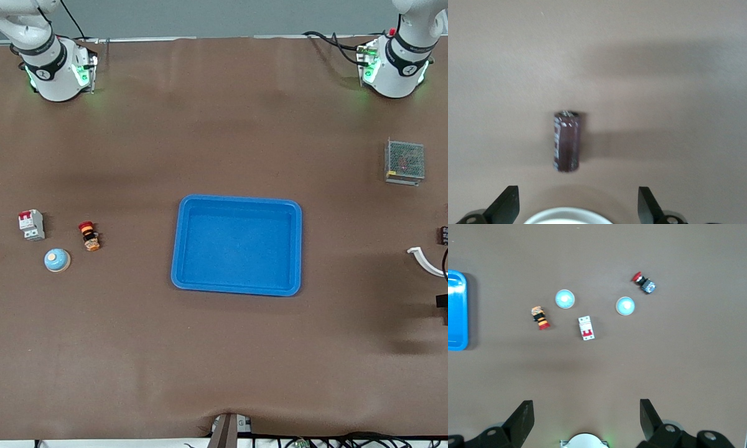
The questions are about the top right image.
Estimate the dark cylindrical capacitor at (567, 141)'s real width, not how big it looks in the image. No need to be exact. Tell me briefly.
Just about 26 millimetres.
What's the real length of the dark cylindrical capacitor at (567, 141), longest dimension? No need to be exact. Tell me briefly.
Maybe 66 millimetres.
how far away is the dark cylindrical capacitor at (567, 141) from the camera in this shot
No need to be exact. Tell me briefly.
210 millimetres, roughly.
